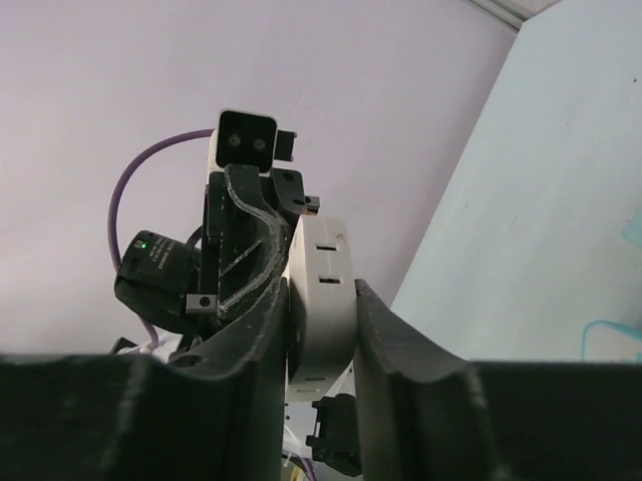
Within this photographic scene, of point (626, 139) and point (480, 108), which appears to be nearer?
point (626, 139)

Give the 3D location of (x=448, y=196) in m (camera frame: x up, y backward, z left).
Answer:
(0.092, -0.774, -0.244)

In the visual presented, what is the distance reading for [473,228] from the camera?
2.117 ft

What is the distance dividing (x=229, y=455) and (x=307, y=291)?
62mm

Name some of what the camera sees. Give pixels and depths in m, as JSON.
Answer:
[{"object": "white socket block", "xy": [323, 291], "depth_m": 0.122}]

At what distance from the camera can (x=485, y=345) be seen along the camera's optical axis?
1.675 feet

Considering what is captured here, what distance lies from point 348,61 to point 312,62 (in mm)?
70

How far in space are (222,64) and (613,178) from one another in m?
0.632

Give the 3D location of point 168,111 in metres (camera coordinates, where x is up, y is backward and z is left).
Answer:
(0.240, -0.709, 0.286)

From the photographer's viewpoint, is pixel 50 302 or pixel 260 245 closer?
pixel 260 245

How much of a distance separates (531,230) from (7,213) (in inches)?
33.91

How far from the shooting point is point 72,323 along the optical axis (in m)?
0.748

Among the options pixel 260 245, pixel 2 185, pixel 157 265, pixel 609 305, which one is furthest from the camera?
pixel 2 185

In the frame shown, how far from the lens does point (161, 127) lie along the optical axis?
71.1cm

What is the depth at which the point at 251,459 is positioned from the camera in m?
0.073

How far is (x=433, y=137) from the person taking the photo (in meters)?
0.794

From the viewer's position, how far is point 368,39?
744mm

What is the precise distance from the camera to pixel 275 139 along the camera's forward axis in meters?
0.292
